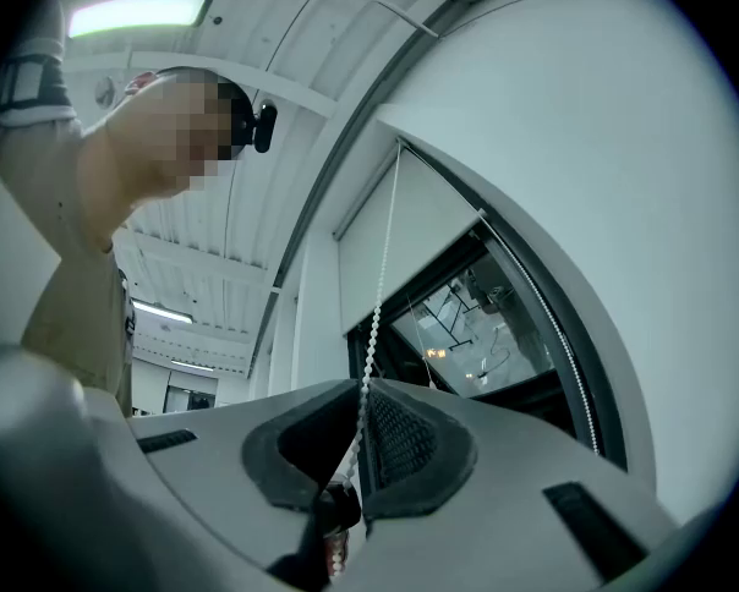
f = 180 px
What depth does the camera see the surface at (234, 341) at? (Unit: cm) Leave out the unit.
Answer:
299.2
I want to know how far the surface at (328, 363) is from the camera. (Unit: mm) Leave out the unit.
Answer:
773
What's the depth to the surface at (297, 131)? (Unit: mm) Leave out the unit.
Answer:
933
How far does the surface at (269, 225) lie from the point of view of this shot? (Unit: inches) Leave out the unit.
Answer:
58.8
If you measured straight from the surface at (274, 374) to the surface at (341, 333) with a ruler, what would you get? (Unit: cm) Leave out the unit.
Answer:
94.8
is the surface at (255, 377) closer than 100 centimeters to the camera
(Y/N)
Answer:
N
